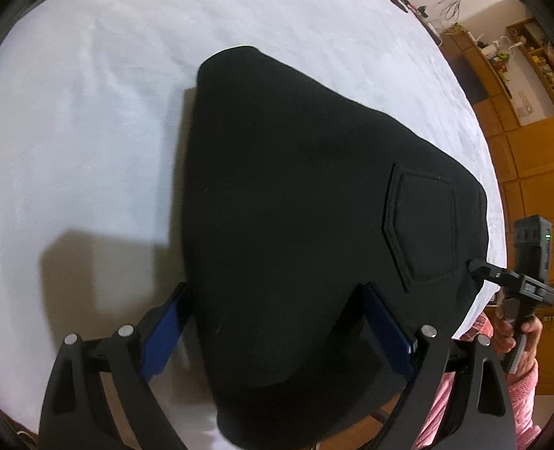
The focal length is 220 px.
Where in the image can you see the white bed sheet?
(77,152)

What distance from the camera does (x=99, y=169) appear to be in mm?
101

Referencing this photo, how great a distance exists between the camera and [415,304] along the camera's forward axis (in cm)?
13.5

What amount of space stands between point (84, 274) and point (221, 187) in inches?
3.80

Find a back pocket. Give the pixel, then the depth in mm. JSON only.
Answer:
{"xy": [421, 232], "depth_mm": 151}

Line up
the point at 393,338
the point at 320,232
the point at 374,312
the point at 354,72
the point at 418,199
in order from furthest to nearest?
the point at 354,72 > the point at 418,199 > the point at 320,232 > the point at 374,312 > the point at 393,338

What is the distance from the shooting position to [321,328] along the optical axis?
11.0 centimetres

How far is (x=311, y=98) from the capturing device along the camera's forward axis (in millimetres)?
130

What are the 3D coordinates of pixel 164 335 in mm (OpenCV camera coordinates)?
(-48, 47, 78)

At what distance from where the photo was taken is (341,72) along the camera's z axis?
19.3 centimetres

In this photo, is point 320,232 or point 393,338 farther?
point 320,232

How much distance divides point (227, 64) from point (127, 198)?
0.108 m

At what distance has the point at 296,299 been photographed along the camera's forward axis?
11.0 cm

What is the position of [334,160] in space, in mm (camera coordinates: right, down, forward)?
(35, -39, 130)

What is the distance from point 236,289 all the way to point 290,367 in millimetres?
52

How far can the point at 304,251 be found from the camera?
117mm

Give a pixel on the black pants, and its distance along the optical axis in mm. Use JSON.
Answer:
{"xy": [294, 206], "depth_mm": 118}

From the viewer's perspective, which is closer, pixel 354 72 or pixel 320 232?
pixel 320 232

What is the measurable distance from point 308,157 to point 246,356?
0.369ft

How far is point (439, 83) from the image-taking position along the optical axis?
1.187ft
